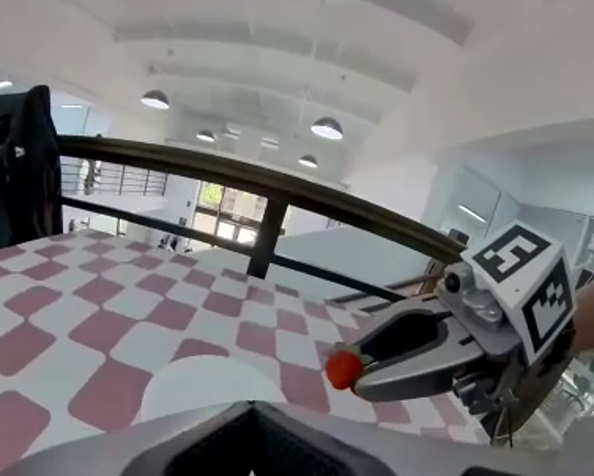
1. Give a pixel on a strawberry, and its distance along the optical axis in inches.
<345, 366>, 6.7 inches
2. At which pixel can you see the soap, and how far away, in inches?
Can't see any soap.
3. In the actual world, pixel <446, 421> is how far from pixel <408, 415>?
3.1 inches.
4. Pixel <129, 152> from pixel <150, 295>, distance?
18.8 inches.
